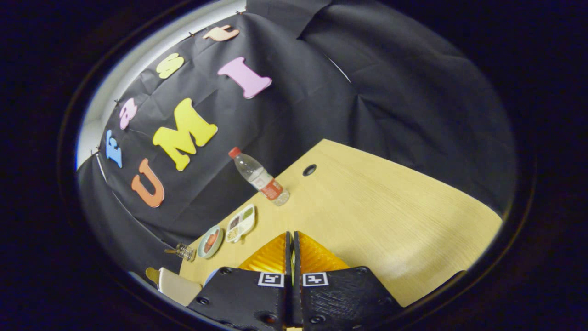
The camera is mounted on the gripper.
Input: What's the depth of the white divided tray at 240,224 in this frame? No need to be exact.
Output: 47 cm
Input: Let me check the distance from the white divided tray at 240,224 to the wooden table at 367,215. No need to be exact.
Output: 42 cm
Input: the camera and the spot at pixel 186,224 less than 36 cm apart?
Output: No
